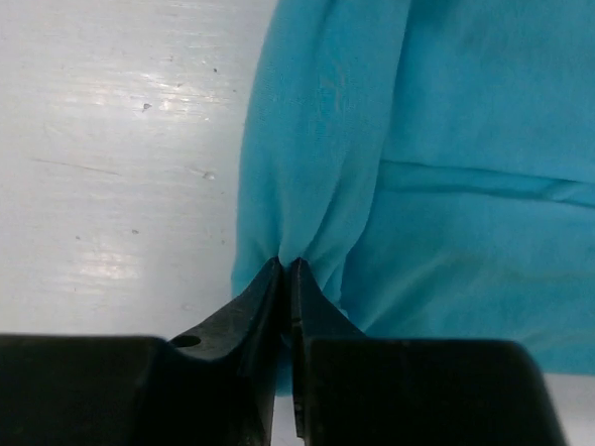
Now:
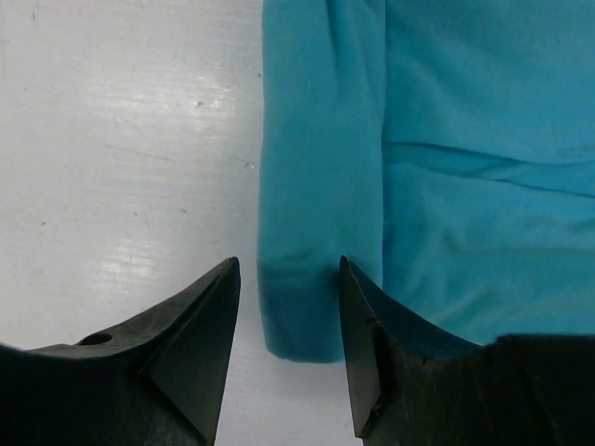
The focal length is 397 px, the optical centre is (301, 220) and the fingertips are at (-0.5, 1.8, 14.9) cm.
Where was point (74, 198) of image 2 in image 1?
[1, 222]
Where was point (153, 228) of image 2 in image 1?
[100, 253]
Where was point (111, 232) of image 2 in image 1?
[50, 260]
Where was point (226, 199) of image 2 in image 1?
[185, 216]
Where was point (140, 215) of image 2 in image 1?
[84, 239]
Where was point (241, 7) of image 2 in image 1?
out of view
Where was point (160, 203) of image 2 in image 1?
[107, 224]
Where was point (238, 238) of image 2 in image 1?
[202, 259]
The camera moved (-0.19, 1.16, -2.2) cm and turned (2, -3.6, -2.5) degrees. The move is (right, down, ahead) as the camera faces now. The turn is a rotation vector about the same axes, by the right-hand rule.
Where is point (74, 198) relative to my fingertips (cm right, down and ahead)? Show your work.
In image 1: (1, 222)
Lens distortion: small
With the camera's turn undone = (1, 222) rotated by (-2, 3.6, 2.5) degrees = (38, 223)
Parallax in x = 38 - 74 = -36 px
Pixels from centre = 38 - 301 = -263 px
Depth = (focal length * move right - pixels from centre * move ahead) / parallax = (397 * (-0.19) - (-263) * (-2.2)) / (-36) = (-75.43 - 578.6) / (-36) = -654.03 / (-36) = 18.2 cm
Right of the camera = (x - centre x) * depth / focal length = (74 - 301) * 18.2 / 397 = -10.4 cm
Down from the camera = (y - centre y) * depth / focal length = (198 - 220) * 18.2 / 397 = -1.0 cm
From the fingertips = (right, down, depth) - fingertips = (-10.4, -1.0, 18.2) - (-0.5, 1.8, 14.9) = (-9.9, -2.8, 3.3) cm
Between the fingers? no
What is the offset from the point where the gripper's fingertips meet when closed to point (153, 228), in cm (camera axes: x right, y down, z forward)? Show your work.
In image 1: (100, 253)
Lens distortion: small
With the camera's turn undone = (100, 253) rotated by (-2, 3.6, 2.5) degrees = (128, 258)
Parallax in y = 258 - 228 = 30 px
Pixels from centre = 258 - 220 = 38 px
Depth = (focal length * move down - pixels from centre * move ahead) / parallax = (397 * 1.16 - 38 * (-2.2)) / 30 = (460.52 - (-83.6)) / 30 = 544.12 / 30 = 18.1 cm
Right of the camera = (x - centre x) * depth / focal length = (153 - 301) * 18.1 / 397 = -6.7 cm
Down from the camera = (y - centre y) * depth / focal length = (228 - 220) * 18.1 / 397 = 0.4 cm
From the fingertips = (right, down, depth) - fingertips = (-6.7, 0.4, 18.1) - (-0.5, 1.8, 14.9) = (-6.2, -1.4, 3.2) cm
Between the fingers? no
